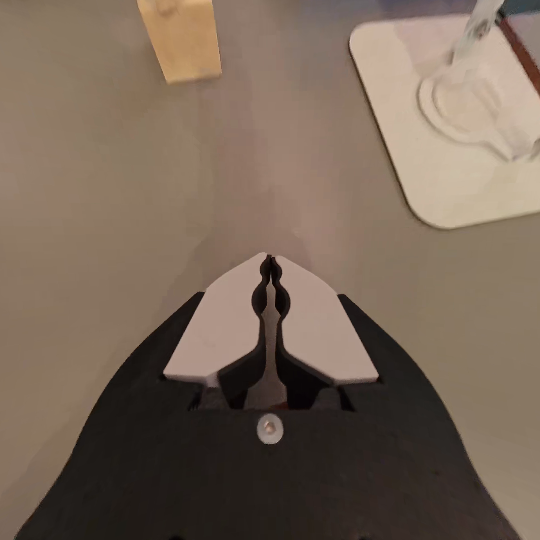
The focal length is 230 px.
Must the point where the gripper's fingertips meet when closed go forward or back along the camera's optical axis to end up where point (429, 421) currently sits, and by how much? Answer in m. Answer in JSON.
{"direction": "back", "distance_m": 0.089}

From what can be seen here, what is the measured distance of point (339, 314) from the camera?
86 millimetres

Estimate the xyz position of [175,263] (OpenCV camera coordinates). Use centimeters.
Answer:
(-6.9, -0.5, 16.7)

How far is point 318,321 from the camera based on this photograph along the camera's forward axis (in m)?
0.083

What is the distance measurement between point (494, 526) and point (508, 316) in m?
0.193

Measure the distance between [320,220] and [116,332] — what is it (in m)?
0.169

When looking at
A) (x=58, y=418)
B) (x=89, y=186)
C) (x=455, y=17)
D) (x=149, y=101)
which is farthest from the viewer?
(x=455, y=17)

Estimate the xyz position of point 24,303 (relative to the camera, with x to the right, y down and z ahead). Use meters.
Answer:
(-0.166, 0.023, 0.153)

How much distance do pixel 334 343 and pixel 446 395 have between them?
0.144m

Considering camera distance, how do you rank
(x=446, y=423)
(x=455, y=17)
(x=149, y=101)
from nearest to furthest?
(x=446, y=423) < (x=149, y=101) < (x=455, y=17)

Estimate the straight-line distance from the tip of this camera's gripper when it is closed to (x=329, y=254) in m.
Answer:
0.055

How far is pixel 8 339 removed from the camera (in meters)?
0.147

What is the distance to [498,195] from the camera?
0.192 metres

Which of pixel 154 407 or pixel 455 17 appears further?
pixel 455 17

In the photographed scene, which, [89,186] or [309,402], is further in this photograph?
[89,186]

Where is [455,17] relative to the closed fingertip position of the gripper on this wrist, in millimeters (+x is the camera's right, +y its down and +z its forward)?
(197, -260, 96)

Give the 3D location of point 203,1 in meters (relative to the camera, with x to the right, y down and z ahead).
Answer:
(-0.047, -0.190, 0.160)

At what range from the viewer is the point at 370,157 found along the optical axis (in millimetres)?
198

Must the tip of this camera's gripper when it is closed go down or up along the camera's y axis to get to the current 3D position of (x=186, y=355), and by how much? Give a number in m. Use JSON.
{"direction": "down", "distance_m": 0.034}

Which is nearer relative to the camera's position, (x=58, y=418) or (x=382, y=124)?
(x=58, y=418)

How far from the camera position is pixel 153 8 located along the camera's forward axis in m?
0.156

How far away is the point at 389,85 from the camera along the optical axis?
21.4cm

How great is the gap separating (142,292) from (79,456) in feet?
0.405

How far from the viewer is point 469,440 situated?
15.1 centimetres

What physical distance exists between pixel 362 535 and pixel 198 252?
0.523 feet

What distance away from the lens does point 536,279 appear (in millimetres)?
180

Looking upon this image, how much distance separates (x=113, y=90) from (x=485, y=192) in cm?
33.1
